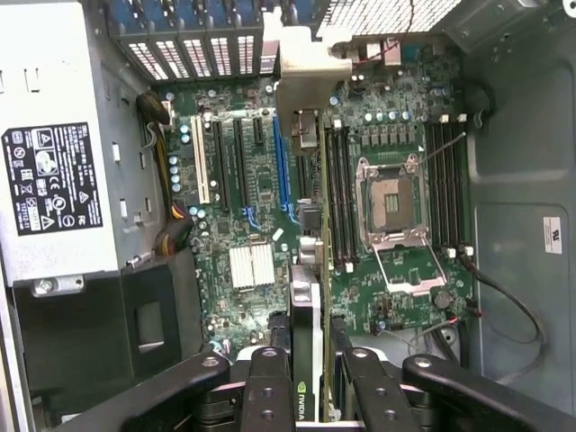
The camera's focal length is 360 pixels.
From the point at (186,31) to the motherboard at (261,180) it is 158 mm.
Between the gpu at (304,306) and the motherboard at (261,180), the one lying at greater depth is the motherboard.
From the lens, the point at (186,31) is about 250 mm away.
